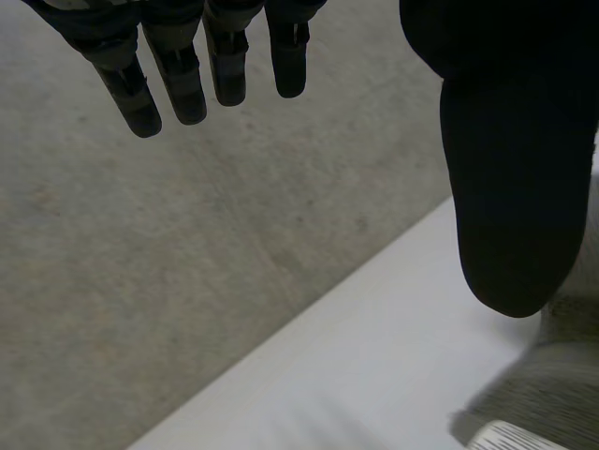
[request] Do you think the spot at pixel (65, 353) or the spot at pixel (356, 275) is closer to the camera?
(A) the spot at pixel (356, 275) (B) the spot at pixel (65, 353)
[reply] B
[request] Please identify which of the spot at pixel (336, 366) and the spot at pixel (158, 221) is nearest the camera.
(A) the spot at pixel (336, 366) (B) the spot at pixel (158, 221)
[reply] A
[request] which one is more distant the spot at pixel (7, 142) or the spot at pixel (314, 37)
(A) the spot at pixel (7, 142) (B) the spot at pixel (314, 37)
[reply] B
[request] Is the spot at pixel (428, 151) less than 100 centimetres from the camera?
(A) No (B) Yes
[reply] B
